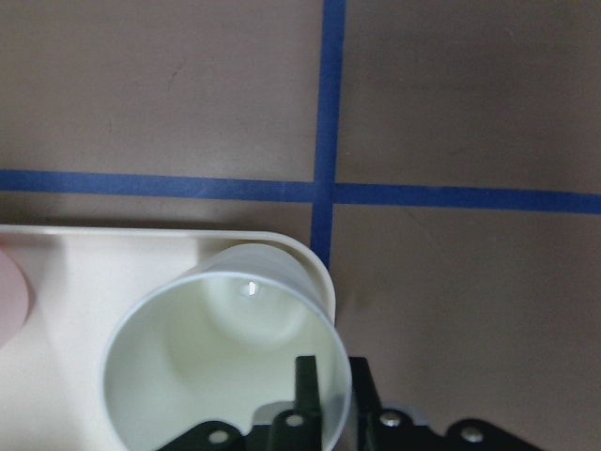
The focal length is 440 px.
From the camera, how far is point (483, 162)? 20.4 cm.
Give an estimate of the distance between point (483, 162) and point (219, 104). 12.5 cm.
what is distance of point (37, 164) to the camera 20.1 cm.
